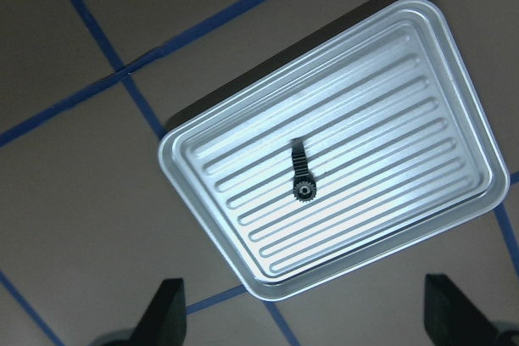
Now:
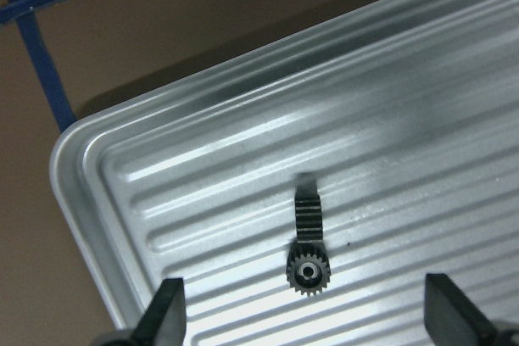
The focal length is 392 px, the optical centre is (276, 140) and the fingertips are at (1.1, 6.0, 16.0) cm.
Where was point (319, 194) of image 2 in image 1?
[305, 149]
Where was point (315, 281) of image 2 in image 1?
[309, 194]
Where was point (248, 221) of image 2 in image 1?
[268, 169]
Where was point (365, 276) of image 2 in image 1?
[338, 187]
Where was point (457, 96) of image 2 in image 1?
[373, 84]
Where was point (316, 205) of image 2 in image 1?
[302, 156]
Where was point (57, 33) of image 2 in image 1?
[145, 84]
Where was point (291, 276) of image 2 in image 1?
[296, 194]
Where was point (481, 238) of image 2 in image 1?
[399, 158]
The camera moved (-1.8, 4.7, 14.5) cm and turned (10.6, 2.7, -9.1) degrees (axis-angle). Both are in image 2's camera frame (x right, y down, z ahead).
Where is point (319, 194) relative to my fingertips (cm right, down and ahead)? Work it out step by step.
Same point in image 1: (305, 149)
Lens distortion: small
With the camera's turn undone = (305, 149) rotated by (-10.6, -2.7, 9.1) degrees = (279, 225)
Parallax in x = 279 - 319 = -40 px
Pixels from centre = 279 - 276 = 3 px
Depth = (focal length * move right - pixels from centre * move ahead) / parallax = (392 * (-1.8) - 3 * 14.5) / (-40) = (-705.6 - 43.5) / (-40) = -749.1 / (-40) = 18.7 cm
Right of the camera = (x - centre x) * depth / focal length = (319 - 276) * 18.7 / 392 = 2.1 cm
Down from the camera = (y - centre y) * depth / focal length = (194 - 140) * 18.7 / 392 = 2.6 cm
Offset = (right, down, depth) - fingertips = (2.1, 2.6, 18.7) - (1.1, 6.0, 16.0) = (1.0, -3.4, 2.7) cm
Would closing now pinch that exact spot? no
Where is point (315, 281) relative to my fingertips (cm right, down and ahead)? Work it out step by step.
Same point in image 1: (309, 194)
Lens distortion: small
With the camera's turn undone = (309, 194) rotated by (-10.6, -2.7, 9.1) degrees = (276, 274)
Parallax in x = 276 - 315 = -39 px
Pixels from centre = 276 - 276 = 0 px
Depth = (focal length * move right - pixels from centre * move ahead) / parallax = (392 * (-1.8) - 0 * 14.5) / (-39) = (-705.6 - 0) / (-39) = -705.6 / (-39) = 18.1 cm
Right of the camera = (x - centre x) * depth / focal length = (315 - 276) * 18.1 / 392 = 1.8 cm
Down from the camera = (y - centre y) * depth / focal length = (281 - 140) * 18.1 / 392 = 6.5 cm
Offset = (right, down, depth) - fingertips = (1.8, 6.5, 18.1) - (1.1, 6.0, 16.0) = (0.7, 0.5, 2.1) cm
Would closing now pinch that exact spot? no
